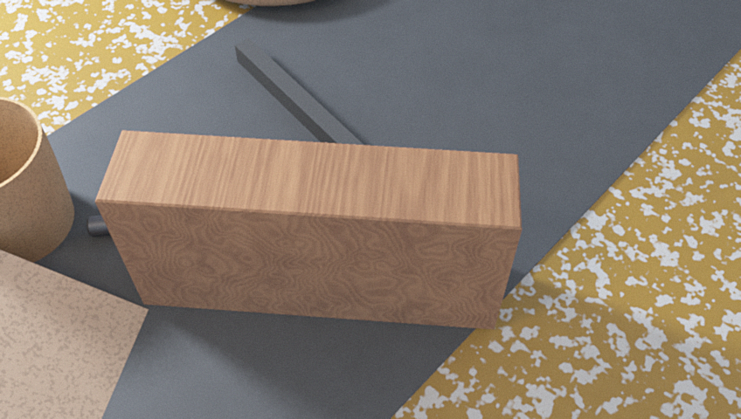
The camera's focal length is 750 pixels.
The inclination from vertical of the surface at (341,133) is 90°.
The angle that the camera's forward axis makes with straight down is 37°.
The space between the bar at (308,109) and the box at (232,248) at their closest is 1.6 in.
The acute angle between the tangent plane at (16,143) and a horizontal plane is 86°.
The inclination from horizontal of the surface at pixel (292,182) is 0°.
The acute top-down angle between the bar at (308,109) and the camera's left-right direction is 51°.
